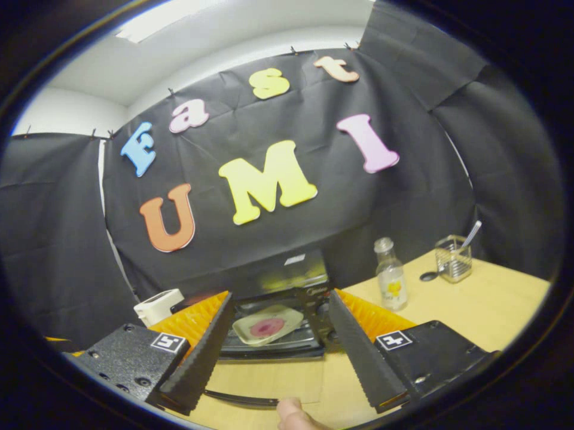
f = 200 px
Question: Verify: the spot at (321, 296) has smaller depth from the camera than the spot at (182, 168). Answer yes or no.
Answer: Yes.

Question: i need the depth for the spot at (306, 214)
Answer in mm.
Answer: From the lens, the spot at (306, 214) is about 724 millimetres away.

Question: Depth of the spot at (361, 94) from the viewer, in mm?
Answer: The depth of the spot at (361, 94) is 697 millimetres.

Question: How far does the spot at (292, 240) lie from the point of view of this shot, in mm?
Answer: From the viewpoint of this photo, the spot at (292, 240) is 726 millimetres away.

